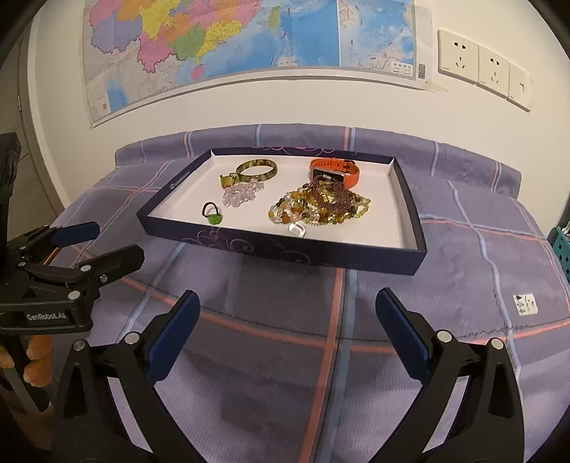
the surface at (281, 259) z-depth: 0.190 metres
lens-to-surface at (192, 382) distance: 0.112 metres
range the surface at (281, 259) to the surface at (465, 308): 0.173 metres
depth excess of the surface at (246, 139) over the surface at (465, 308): 0.264 metres
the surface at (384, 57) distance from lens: 0.253 metres
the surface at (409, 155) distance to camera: 0.330 metres
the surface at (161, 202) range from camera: 0.251 metres
